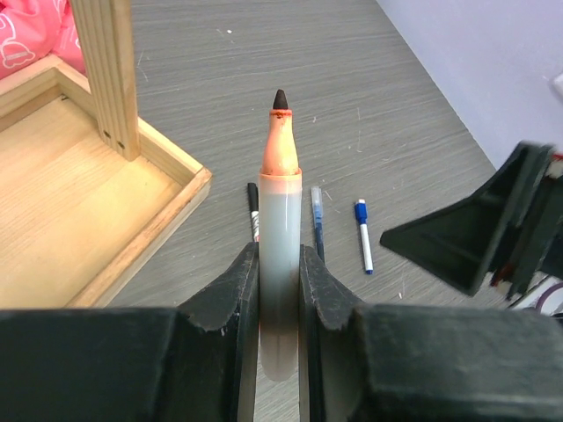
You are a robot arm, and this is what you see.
Prompt: I'm trying to tell which is farther from the camera, point (106, 141) or point (514, 41).
Response: Point (514, 41) is more distant.

Prompt: How far is point (435, 236) from me, looking through this camera?
Response: Estimated at 9.6 inches.

Prompt: Of point (356, 54) and point (153, 394), which one is farther from the camera?
Response: It's point (356, 54).

Prompt: Estimate depth: point (391, 126).
Response: Somewhere near 24.1 inches.

Prompt: If you measured straight from point (435, 236) to point (153, 394) with a ruler, what would you get?
Response: Approximately 9.6 inches.

